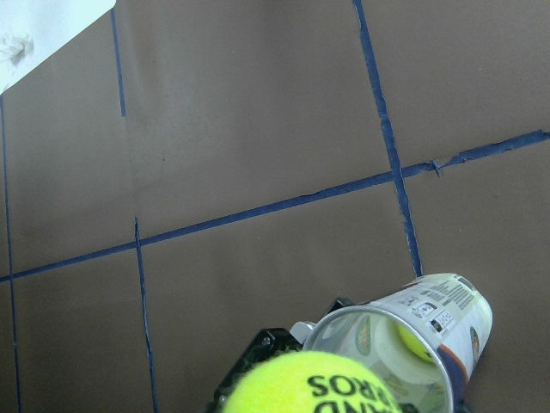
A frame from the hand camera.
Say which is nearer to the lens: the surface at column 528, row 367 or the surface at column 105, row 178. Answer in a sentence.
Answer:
The nearer one is the surface at column 528, row 367.
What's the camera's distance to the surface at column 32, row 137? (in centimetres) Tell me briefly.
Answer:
About 78.9 centimetres.
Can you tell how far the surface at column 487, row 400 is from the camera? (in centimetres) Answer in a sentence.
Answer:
I'd estimate 34.5 centimetres.
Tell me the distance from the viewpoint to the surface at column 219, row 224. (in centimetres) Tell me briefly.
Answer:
Close to 51.9 centimetres.
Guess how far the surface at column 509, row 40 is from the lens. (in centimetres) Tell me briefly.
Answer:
Estimated at 35.0 centimetres.
